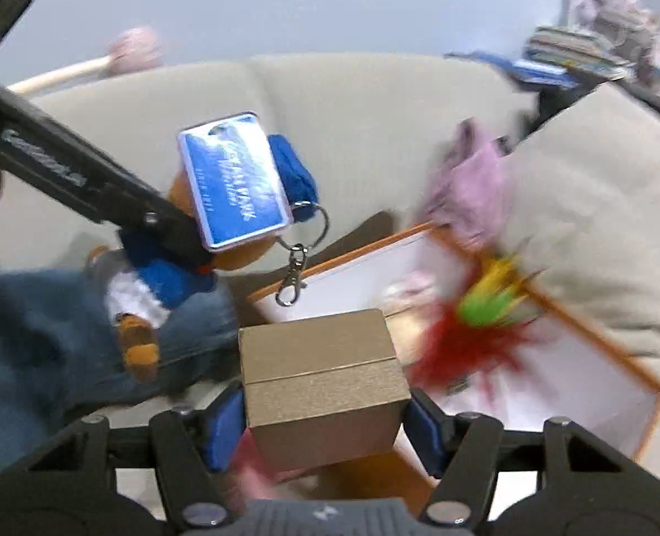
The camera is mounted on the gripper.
delta depth pixel x=455, y=18 vs pixel x=40, y=420?
~59.8 cm
Order the cardboard box near x=321, y=388 and pixel x=547, y=125 by distance to the camera: which is closest?
the cardboard box near x=321, y=388
What is the distance between the camera and pixel x=626, y=406?
~29.5 cm
Between pixel x=579, y=115 and pixel x=276, y=274, which is further from where the shot was taken?
pixel x=579, y=115
